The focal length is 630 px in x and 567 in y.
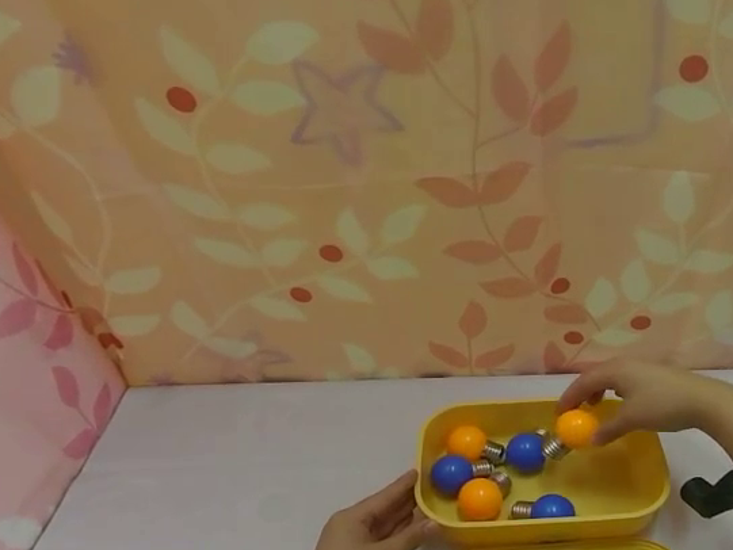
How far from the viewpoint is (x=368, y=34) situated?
554 mm

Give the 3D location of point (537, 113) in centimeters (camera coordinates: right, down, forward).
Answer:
(15.3, -16.3, 57.2)

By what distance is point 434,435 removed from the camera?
671 mm

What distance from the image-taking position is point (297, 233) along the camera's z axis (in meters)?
0.69

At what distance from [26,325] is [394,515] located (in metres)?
0.42

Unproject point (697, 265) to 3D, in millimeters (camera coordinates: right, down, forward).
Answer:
(359, -16, 642)

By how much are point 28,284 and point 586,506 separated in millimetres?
612

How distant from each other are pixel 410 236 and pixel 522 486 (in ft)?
1.03

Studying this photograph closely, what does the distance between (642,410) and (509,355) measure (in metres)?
0.28

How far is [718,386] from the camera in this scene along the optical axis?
0.45 m

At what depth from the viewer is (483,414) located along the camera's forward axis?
0.69m

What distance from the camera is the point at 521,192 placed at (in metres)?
0.62

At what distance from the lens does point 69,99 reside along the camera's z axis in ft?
2.08

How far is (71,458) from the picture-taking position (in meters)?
0.75

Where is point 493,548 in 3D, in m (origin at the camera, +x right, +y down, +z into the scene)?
(0.116, 0.287, 0.568)

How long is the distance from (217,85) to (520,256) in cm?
32.7

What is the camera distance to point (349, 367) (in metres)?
0.82
